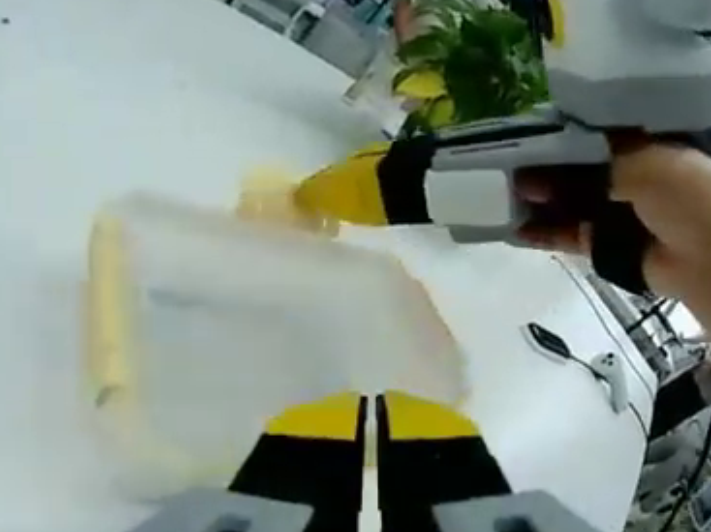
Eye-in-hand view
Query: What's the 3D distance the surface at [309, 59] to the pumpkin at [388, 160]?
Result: not in frame
Query: What is the depth value of the surface at [520, 430]?
Result: 349 mm
